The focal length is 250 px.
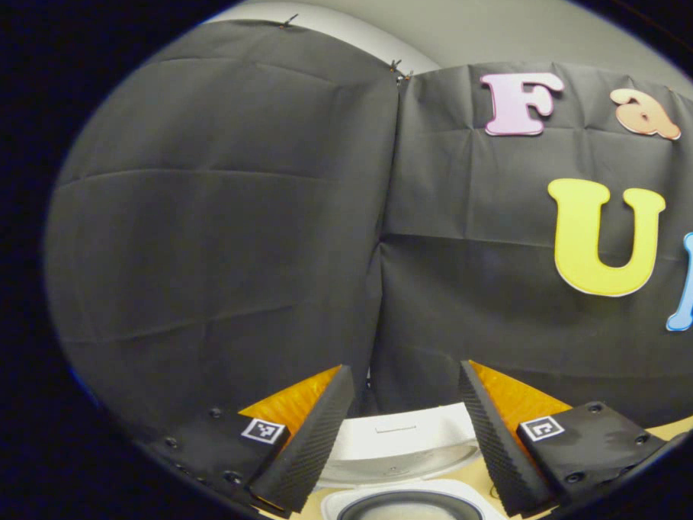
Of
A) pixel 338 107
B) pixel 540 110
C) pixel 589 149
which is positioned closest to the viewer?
pixel 589 149

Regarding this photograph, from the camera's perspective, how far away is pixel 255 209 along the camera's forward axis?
59.7 centimetres

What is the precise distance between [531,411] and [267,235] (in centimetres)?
64.7

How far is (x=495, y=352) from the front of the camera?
556 millimetres

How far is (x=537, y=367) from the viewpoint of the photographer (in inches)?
18.36

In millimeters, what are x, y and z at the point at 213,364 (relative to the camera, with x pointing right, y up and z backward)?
(-391, -319, -548)

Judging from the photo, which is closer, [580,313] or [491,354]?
[580,313]

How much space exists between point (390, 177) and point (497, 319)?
0.644 metres

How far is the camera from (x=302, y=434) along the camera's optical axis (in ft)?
0.241

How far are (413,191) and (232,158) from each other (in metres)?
0.571

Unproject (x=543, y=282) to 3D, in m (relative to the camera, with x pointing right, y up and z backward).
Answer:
(0.502, -0.069, -0.476)

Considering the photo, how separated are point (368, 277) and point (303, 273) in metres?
0.229

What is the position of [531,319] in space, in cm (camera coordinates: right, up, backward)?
(48.6, -18.7, -49.4)

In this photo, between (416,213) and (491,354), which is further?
(416,213)

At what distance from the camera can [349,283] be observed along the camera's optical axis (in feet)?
2.522

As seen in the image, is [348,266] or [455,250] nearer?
[455,250]

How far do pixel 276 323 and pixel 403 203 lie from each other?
583mm

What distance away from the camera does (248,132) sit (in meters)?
0.542

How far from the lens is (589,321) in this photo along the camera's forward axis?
36.9 cm

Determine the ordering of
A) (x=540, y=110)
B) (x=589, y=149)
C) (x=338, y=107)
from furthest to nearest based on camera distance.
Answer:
(x=338, y=107), (x=540, y=110), (x=589, y=149)

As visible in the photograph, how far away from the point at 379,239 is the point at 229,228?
49.1 cm

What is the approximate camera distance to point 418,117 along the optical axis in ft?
2.444

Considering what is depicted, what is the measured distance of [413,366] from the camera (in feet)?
2.432
